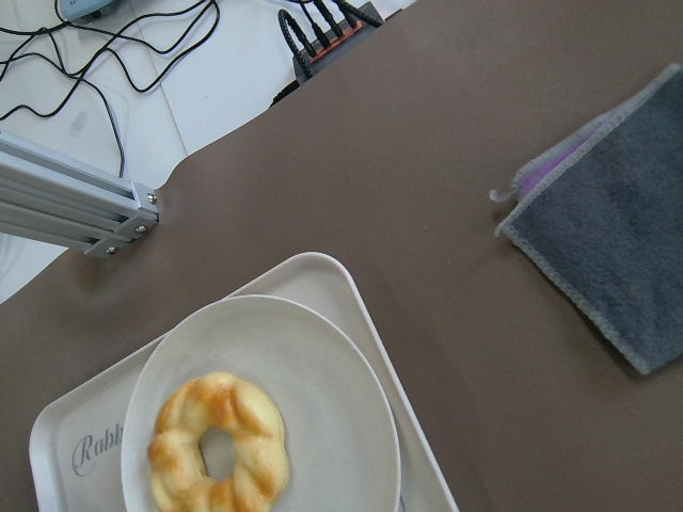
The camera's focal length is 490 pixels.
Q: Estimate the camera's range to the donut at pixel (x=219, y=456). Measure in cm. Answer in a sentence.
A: The donut at pixel (x=219, y=456) lies at roughly 32.6 cm from the camera.
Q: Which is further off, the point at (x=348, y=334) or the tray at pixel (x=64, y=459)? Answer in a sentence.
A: Of the point at (x=348, y=334) and the tray at pixel (x=64, y=459), the one farther from the camera is the tray at pixel (x=64, y=459).
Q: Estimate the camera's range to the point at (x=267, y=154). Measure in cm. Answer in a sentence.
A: The point at (x=267, y=154) lies at roughly 38.0 cm from the camera.
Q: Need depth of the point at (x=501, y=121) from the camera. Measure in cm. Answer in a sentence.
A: The distance from the camera to the point at (x=501, y=121) comes out to 31.0 cm.
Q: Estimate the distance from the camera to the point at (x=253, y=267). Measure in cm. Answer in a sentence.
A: The point at (x=253, y=267) sits 36.6 cm from the camera.
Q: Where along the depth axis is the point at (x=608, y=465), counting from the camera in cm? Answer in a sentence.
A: The distance between the lens and the point at (x=608, y=465) is 24.3 cm.
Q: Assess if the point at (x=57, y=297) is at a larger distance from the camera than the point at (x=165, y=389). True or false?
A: True.
